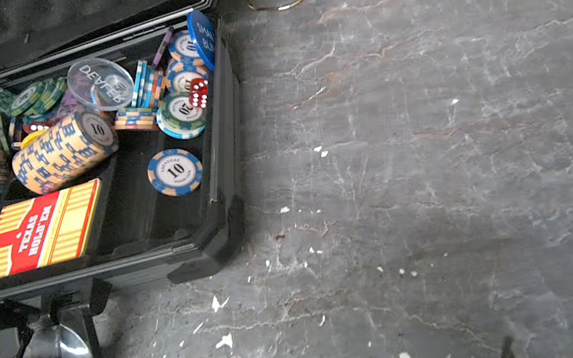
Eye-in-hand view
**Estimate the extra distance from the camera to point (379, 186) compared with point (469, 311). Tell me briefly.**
Something like 5.8 cm.

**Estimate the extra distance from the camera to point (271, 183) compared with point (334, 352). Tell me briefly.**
Something like 7.6 cm.

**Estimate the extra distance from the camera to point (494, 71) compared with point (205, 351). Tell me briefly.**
Something like 3.8 cm.

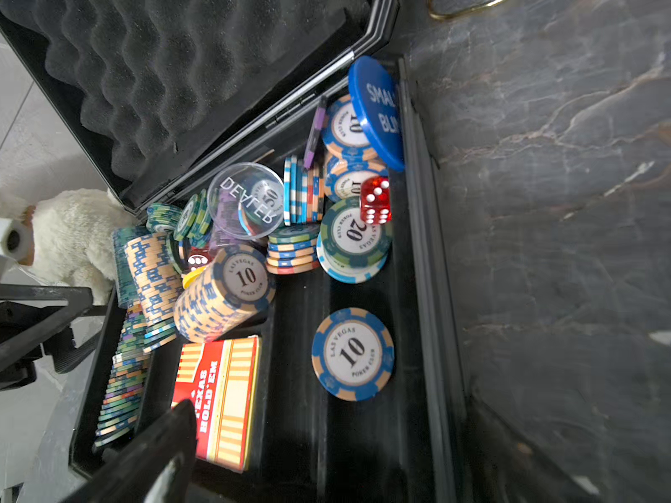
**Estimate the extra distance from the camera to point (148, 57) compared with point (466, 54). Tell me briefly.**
Something like 4.9 cm.

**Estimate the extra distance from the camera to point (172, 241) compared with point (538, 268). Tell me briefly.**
Something like 11.7 cm.

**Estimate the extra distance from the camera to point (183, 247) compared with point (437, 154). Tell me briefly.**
Something like 6.2 cm.

